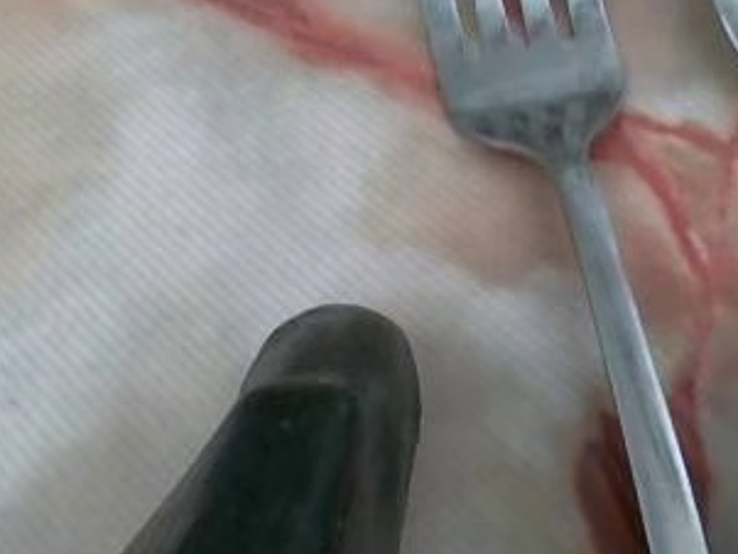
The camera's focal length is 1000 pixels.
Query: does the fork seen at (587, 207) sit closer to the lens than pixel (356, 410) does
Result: Nope
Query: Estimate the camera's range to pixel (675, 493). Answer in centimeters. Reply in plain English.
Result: The depth of pixel (675, 493) is 9.4 cm.
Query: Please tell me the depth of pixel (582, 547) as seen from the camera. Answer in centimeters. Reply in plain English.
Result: Pixel (582, 547) appears at a camera distance of 9.8 cm.
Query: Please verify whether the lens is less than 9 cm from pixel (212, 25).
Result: Nope
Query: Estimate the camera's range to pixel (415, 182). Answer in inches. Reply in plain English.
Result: Pixel (415, 182) has a depth from the camera of 4.9 in.
